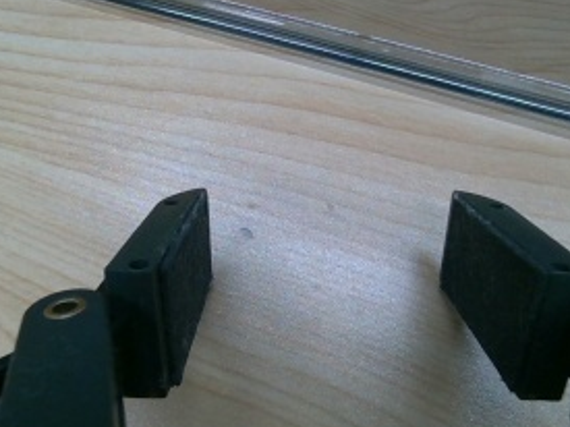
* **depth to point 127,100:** 13.3 centimetres.
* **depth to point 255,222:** 11.3 centimetres.
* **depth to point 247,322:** 10.1 centimetres.
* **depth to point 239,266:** 10.7 centimetres.
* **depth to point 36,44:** 14.5 centimetres.
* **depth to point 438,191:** 11.6 centimetres.
